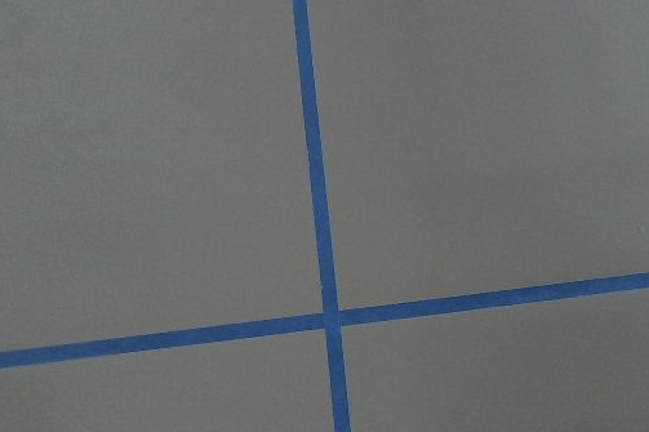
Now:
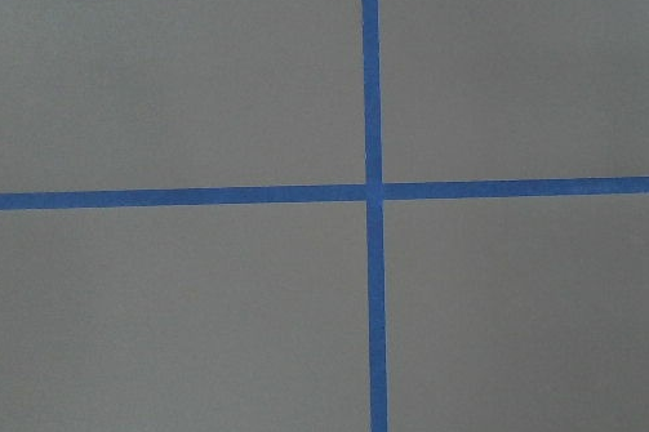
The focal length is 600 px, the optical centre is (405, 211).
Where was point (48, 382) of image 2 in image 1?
out of view
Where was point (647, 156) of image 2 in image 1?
[580, 262]
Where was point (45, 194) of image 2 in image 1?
[18, 351]
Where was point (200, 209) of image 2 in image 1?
[168, 352]
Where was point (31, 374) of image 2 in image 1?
out of view
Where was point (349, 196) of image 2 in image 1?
[308, 326]
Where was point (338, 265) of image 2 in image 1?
[303, 393]
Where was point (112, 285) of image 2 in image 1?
out of view
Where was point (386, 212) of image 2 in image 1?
[344, 337]
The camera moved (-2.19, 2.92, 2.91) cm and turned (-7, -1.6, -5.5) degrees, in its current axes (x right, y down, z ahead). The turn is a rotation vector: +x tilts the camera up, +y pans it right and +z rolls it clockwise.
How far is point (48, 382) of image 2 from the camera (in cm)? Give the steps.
Same point in image 1: out of view, so can't triangulate
Depth ≈ 36.1 cm
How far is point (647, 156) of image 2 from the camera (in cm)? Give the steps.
Same point in image 1: (580, 262)
Lens distortion: small
Without the rotation = (580, 262) rotated by (7, 1.6, 5.5) degrees = (595, 206)
Parallax in x = 595 − 647 = -52 px
Pixels from centre = 595 − 405 = 190 px
Depth = (focal length × move right − pixels from centre × move ahead) / parallax = (600 × (-2.19) − 190 × 2.91) / (-52) = (-1314 − 552.9) / (-52) = -1866.9 / (-52) = 35.9 cm
